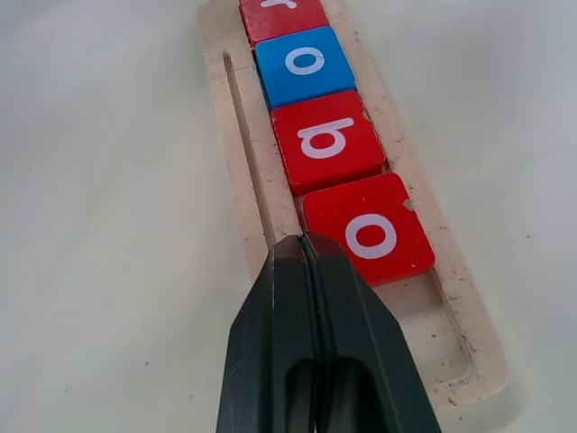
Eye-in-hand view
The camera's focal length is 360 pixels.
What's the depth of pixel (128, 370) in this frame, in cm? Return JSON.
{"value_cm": 11.0}
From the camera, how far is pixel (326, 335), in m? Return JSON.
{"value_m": 0.060}
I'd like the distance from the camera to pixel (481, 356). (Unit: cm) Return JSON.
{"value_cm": 9.1}
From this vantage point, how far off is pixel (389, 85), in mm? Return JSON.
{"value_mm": 138}
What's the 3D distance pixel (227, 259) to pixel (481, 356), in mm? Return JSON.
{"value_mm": 79}
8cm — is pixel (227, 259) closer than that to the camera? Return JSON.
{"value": false}
